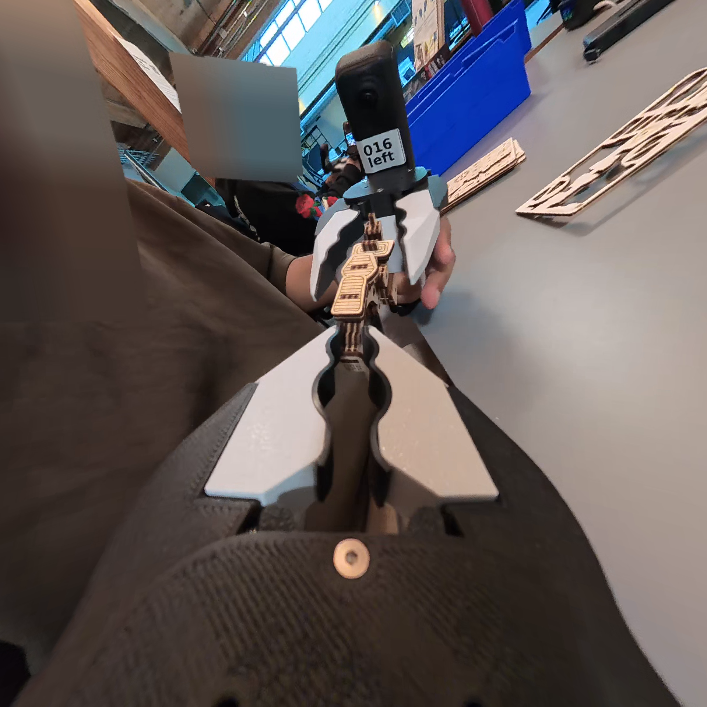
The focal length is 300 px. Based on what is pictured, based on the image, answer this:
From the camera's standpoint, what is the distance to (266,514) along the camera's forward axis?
2.33 inches

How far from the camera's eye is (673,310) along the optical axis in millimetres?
151

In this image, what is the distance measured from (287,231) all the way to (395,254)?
3.377ft

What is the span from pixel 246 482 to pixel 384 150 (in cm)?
27.9

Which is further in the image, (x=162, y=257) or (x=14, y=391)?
(x=162, y=257)

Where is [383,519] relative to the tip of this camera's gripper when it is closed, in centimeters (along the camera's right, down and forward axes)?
(2.5, 15.1, 9.2)

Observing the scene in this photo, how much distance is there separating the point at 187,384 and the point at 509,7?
1.05 metres

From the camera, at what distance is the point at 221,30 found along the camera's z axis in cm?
450.8

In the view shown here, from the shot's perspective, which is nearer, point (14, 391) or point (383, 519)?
point (14, 391)

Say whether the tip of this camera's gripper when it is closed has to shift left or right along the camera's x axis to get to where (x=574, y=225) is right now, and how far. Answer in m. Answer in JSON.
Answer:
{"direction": "right", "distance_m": 0.178}

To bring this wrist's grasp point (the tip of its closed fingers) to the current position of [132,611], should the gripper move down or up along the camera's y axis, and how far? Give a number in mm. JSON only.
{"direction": "down", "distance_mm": 52}

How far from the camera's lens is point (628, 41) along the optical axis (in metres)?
0.39

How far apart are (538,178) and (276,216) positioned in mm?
969

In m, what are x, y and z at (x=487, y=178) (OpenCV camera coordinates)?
(0.175, -0.227, 0.386)

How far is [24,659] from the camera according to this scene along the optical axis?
0.500 ft

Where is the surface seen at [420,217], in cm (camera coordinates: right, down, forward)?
(4.4, -8.9, 19.4)

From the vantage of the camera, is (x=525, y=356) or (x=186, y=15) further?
(x=186, y=15)

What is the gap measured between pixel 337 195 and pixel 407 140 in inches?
37.20

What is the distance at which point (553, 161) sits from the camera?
324 mm

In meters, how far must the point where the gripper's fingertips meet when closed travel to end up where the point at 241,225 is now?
1.23

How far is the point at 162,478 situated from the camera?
0.217ft

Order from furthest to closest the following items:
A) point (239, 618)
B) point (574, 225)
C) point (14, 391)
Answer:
point (574, 225), point (14, 391), point (239, 618)

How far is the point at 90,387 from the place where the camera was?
19.1 cm

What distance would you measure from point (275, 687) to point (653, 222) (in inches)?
11.18

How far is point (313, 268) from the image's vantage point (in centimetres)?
19.4

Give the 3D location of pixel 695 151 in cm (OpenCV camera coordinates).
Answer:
(23.5, -13.8, 20.4)

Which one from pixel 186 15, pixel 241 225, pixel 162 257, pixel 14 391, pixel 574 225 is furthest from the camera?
pixel 186 15
